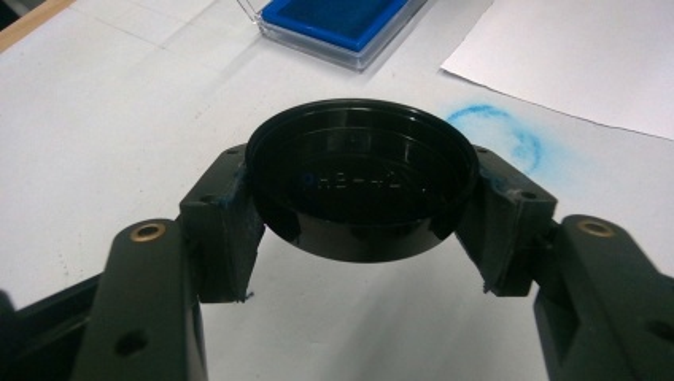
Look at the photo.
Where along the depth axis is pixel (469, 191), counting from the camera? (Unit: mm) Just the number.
86
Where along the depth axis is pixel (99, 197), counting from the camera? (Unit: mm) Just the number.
195
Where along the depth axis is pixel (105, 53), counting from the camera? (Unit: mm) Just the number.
271
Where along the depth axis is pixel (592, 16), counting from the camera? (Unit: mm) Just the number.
196
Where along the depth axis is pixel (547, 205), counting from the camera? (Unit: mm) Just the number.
76
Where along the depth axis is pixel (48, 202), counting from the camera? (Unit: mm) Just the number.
200
